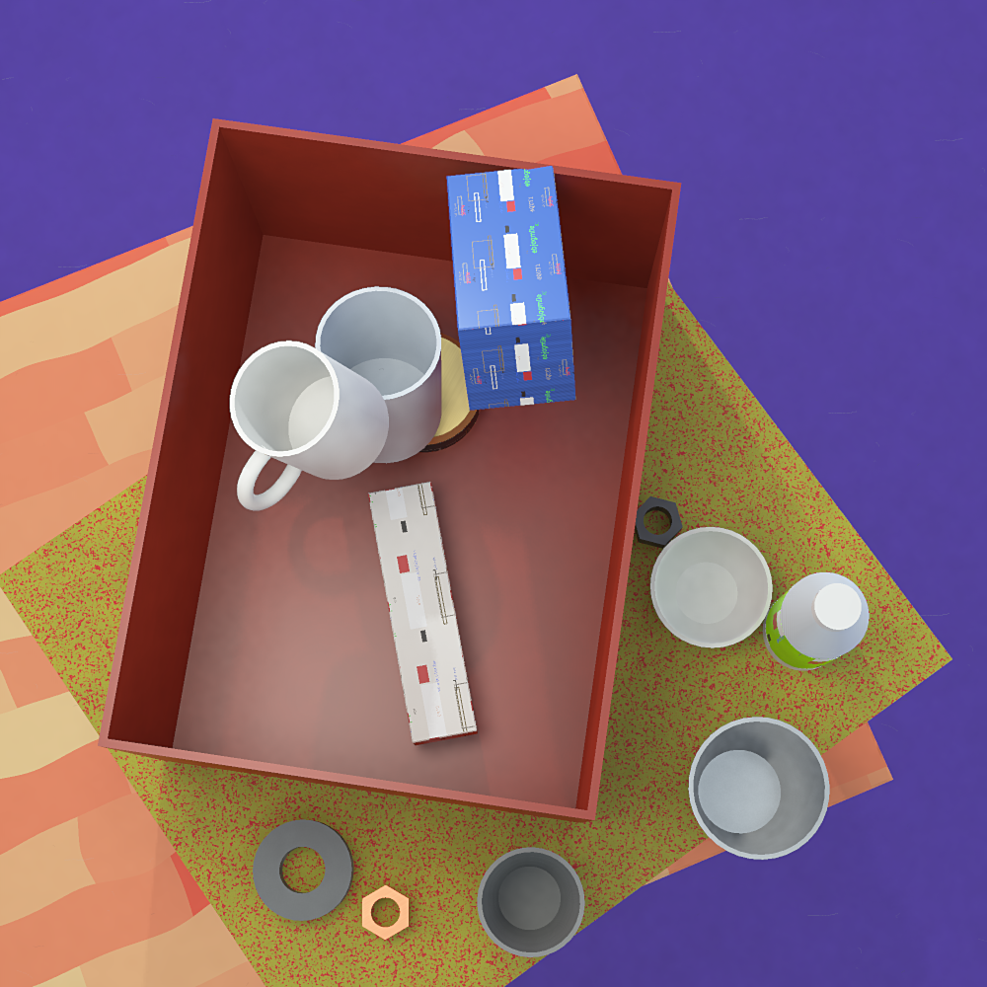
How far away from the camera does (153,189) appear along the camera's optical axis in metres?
2.355

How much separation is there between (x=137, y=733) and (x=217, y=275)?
0.307m

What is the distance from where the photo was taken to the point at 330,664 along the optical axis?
4.415ft

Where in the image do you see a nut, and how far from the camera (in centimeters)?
(664, 508), 135.1 centimeters

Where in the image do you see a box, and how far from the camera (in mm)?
(510, 288), 1132 mm

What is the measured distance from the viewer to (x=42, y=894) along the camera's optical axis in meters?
1.321

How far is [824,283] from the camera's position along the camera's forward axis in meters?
2.327

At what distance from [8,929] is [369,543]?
37.1cm

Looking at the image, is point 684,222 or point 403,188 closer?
point 403,188

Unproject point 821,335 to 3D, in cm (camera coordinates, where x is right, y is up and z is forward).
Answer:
(40.5, 19.6, 231.5)

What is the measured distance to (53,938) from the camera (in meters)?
1.316

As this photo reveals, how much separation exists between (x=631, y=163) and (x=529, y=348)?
1271 millimetres

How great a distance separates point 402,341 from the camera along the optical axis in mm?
1314

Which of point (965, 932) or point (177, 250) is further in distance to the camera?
point (965, 932)

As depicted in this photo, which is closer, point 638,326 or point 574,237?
point 574,237

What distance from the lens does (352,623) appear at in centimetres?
135.1

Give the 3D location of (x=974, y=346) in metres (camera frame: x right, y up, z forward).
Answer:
(0.593, 0.181, 2.311)

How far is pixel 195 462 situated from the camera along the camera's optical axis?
1271 millimetres

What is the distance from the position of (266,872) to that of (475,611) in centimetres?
23.4
